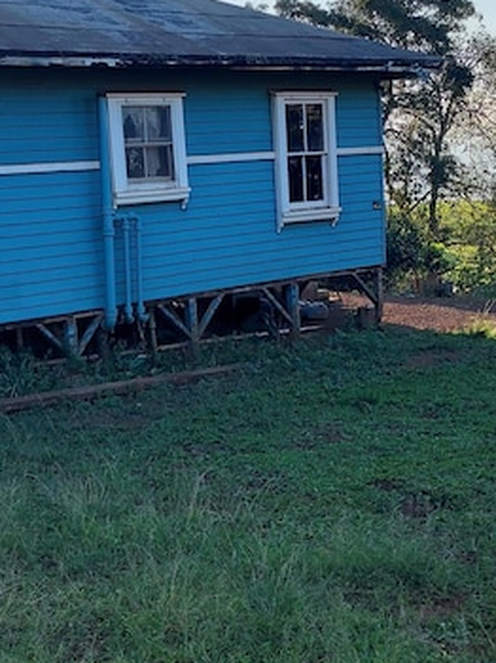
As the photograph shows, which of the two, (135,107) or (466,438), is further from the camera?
(135,107)

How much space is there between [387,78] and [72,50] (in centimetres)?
548

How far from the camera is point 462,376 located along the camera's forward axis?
10.4 metres

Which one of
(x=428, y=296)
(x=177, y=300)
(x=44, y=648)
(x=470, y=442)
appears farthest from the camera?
(x=428, y=296)

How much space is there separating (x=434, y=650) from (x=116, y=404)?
19.1 ft

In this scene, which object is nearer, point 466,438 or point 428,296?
point 466,438

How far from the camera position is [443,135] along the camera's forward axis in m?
24.1

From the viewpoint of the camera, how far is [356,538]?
205 inches

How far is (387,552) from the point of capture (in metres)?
4.94

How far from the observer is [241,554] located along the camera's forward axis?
4.96m

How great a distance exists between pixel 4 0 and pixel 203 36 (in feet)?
7.50

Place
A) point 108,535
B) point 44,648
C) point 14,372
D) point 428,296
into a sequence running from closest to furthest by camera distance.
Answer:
1. point 44,648
2. point 108,535
3. point 14,372
4. point 428,296

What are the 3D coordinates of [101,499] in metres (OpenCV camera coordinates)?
(-0.88, 1.01, 5.90)

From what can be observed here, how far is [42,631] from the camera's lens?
4.15 metres

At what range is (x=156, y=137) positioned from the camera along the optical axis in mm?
10949

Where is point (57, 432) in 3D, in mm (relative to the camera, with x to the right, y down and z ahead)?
(-1579, 840, 8135)

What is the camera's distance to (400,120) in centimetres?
2391

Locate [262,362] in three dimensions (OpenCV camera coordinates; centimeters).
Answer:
(15, 36, 1138)

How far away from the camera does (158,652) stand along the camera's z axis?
156 inches

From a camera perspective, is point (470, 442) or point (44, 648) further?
point (470, 442)

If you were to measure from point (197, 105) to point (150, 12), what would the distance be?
1.52 metres

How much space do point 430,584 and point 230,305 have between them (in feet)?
27.9

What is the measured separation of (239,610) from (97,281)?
21.8 feet
